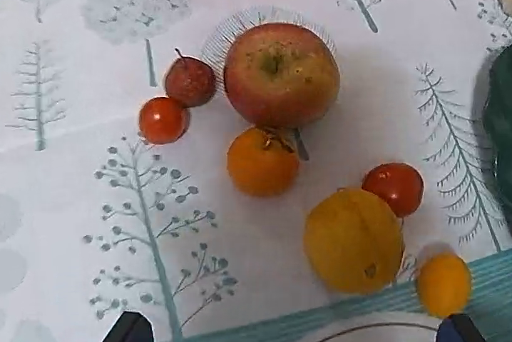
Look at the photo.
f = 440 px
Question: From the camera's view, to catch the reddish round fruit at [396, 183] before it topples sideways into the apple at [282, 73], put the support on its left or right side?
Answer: left

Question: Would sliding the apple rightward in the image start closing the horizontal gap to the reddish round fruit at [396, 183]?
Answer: yes

